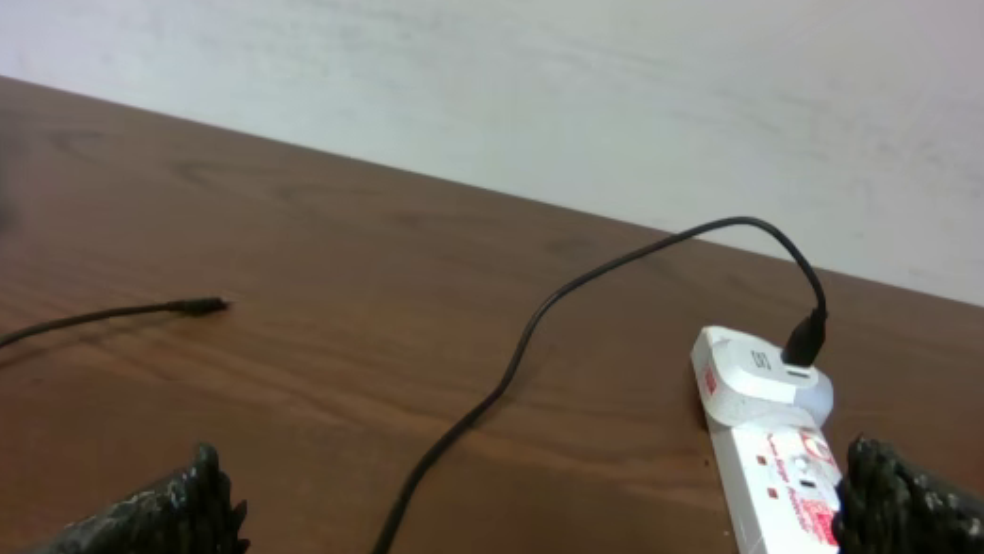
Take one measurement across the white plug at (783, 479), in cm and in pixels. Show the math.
Real size ≈ 5.9 cm
Endpoints: (727, 494), (835, 467)
Apparent size = sqrt((835 - 727)^2 + (494 - 467)^2) = 111 px
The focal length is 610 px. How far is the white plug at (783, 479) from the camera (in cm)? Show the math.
Distance = focal length * real size / apparent size = 610 * 5.9 / 111 = 32.4 cm
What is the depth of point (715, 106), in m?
0.559
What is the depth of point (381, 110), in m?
0.586
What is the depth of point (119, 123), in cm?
60.1
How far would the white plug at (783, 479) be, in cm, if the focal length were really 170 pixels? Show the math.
Distance = focal length * real size / apparent size = 170 * 5.9 / 111 = 9.0 cm
